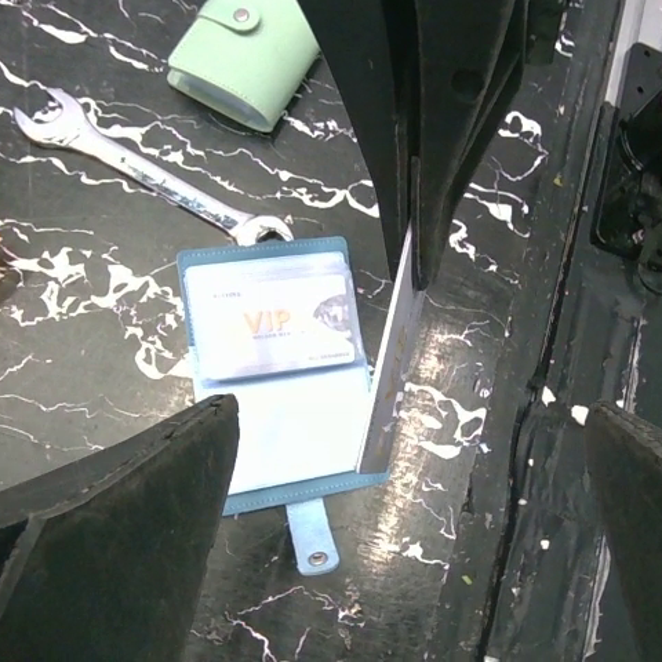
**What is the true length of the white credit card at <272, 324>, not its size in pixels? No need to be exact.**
approximately 9 cm

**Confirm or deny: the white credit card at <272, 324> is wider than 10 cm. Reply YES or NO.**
NO

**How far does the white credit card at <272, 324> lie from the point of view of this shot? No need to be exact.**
approximately 35 cm

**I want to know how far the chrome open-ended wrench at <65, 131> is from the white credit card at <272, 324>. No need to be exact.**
approximately 18 cm

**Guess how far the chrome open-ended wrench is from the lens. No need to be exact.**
approximately 36 cm

